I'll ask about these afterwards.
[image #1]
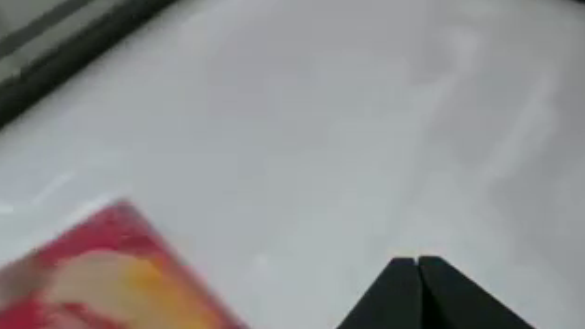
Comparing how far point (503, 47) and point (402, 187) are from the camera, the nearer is point (402, 187).
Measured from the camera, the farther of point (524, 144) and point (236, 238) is point (524, 144).
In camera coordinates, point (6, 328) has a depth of 32.0 cm.
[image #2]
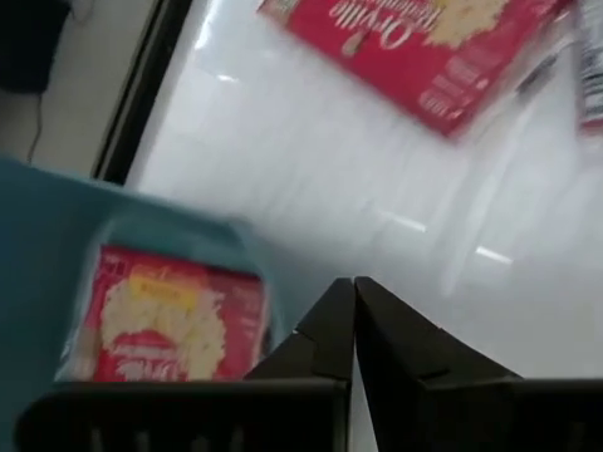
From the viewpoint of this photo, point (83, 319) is 31.1 cm away.
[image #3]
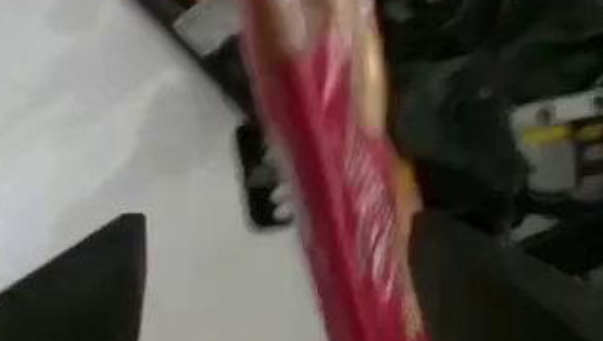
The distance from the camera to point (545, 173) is 24.9 cm.
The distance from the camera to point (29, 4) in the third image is 50.5 cm.
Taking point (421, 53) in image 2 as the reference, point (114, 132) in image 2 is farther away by 11.2 cm.
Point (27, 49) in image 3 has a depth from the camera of 48.4 cm.
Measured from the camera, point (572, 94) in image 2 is 18.4 cm away.
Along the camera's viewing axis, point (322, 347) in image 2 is 6.7 cm out.
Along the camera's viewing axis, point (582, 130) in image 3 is 24.9 cm out.
